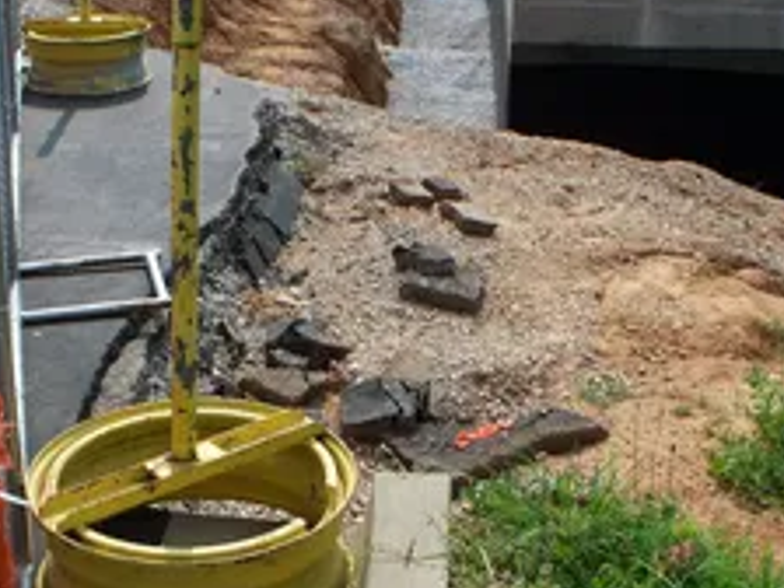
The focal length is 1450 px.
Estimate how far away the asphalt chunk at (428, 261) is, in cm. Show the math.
Endpoints: (391, 254), (457, 263)
Actual span ≈ 19.1 cm
Apparent span = √((457 - 391)² + (263 - 254)²) = 67 px
Depth = focal length · actual span / apparent span = 1450 · 19.1 / 67 = 413.4 cm
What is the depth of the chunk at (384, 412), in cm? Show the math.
Endpoints: (338, 408), (429, 408)
Actual span ≈ 20.2 cm
Apparent span = 429 - 338 = 91 px
Depth = focal length · actual span / apparent span = 1450 · 20.2 / 91 = 321.9 cm
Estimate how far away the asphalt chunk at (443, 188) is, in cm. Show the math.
Endpoints: (420, 182), (466, 198)
Actual span ≈ 17.0 cm
Apparent span = √((466 - 420)² + (198 - 182)²) = 49 px
Depth = focal length · actual span / apparent span = 1450 · 17.0 / 49 = 503.1 cm
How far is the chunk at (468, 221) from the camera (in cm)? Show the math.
Endpoints: (438, 204), (495, 234)
Actual span ≈ 20.6 cm
Apparent span = √((495 - 438)² + (234 - 204)²) = 64 px
Depth = focal length · actual span / apparent span = 1450 · 20.6 / 64 = 466.7 cm
